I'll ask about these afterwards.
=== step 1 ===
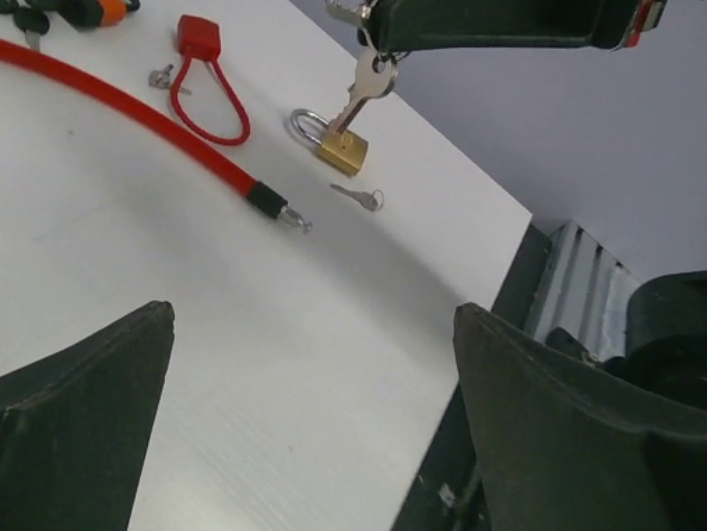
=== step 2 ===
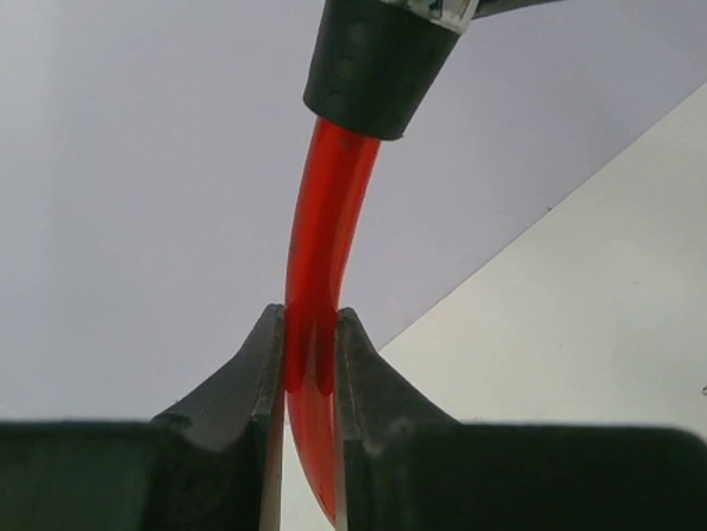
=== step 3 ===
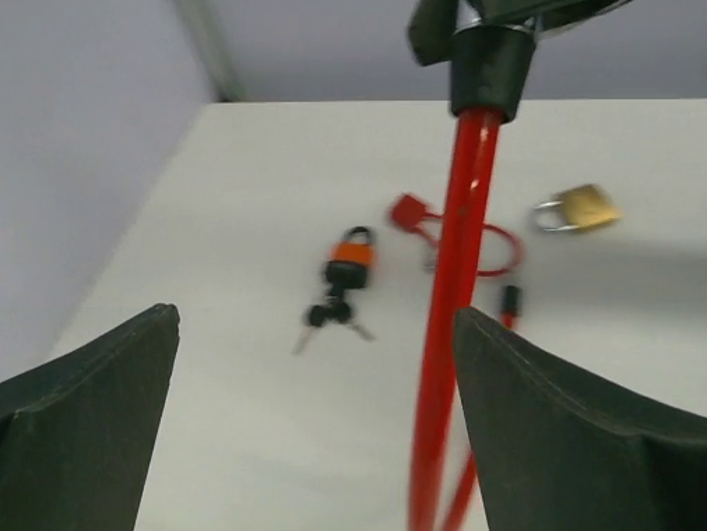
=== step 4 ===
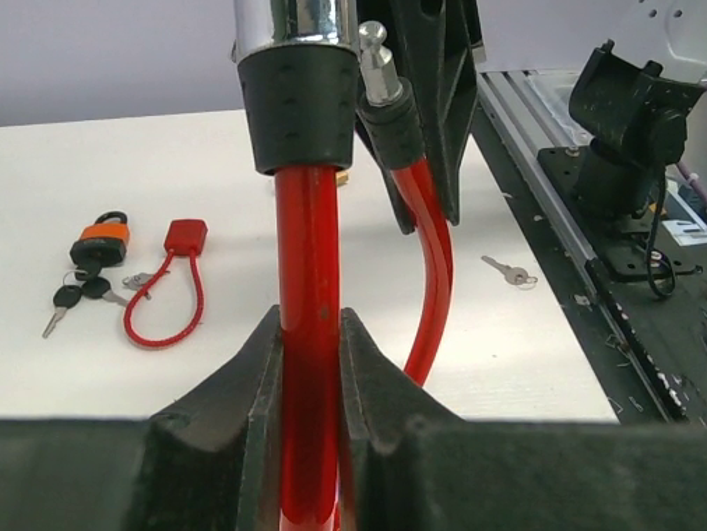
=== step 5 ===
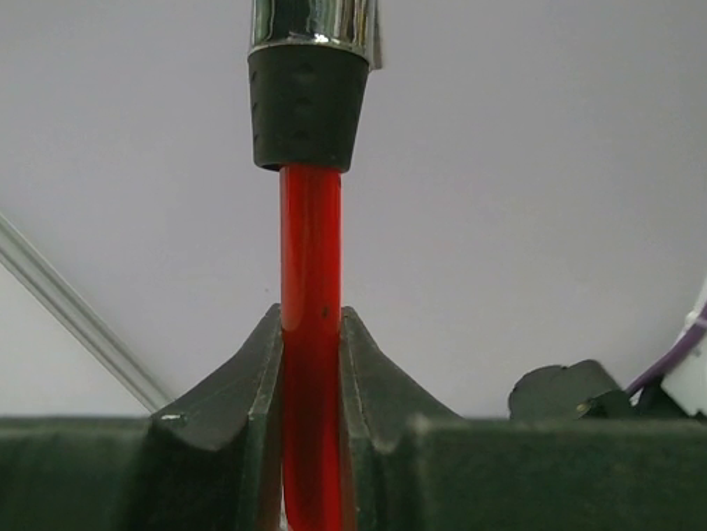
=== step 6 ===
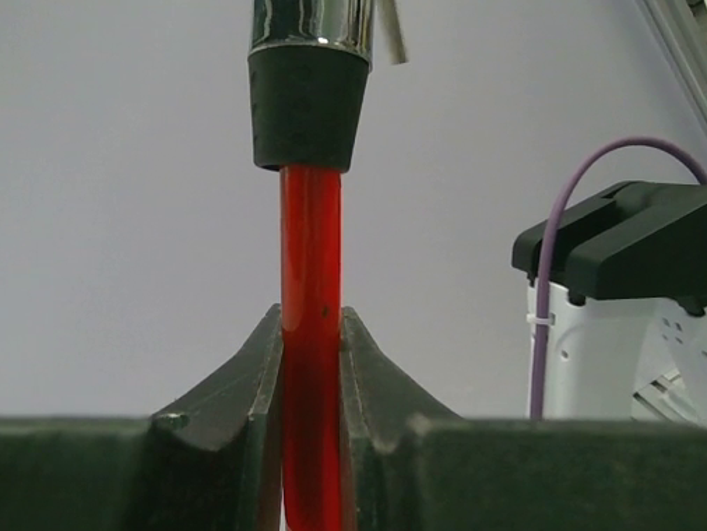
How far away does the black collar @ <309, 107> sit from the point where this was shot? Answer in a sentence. I'd say 100mm.
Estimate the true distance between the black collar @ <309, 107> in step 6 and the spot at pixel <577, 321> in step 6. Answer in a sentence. The distance is about 284mm.
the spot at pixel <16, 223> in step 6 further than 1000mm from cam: No
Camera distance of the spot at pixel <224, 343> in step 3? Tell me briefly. Close to 531mm.
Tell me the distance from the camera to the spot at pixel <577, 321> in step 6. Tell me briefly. Approximately 337mm.
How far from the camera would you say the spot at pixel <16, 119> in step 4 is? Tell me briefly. Depth: 723mm.
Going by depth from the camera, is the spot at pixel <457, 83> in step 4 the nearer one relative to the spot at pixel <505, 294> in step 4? Yes
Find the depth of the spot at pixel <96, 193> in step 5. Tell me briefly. Roughly 671mm from the viewpoint.
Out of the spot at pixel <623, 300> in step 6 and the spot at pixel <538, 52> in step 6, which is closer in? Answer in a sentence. The spot at pixel <623, 300> in step 6 is closest.
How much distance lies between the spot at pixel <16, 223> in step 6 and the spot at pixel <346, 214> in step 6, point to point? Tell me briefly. Estimated: 389mm.
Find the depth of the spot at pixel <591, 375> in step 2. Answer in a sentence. The spot at pixel <591, 375> in step 2 sits about 420mm away.
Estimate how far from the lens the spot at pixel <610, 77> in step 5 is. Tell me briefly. Maybe 593mm.
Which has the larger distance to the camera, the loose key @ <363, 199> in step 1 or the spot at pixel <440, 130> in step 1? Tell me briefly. The spot at pixel <440, 130> in step 1, by depth.
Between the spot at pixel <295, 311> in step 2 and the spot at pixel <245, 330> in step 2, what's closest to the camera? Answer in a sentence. The nearer one is the spot at pixel <295, 311> in step 2.
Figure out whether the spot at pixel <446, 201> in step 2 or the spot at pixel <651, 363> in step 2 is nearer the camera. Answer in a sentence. The spot at pixel <651, 363> in step 2 is closest.
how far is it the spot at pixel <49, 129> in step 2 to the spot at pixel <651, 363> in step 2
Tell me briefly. Just about 534mm.
